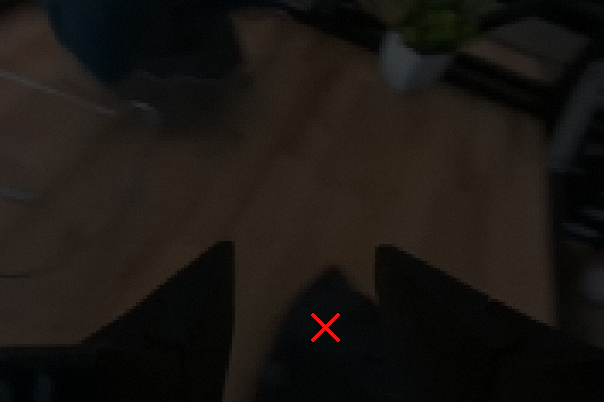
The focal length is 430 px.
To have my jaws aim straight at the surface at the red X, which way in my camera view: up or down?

down

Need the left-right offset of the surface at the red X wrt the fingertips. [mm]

30mm to the right

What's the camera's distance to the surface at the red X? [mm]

336mm

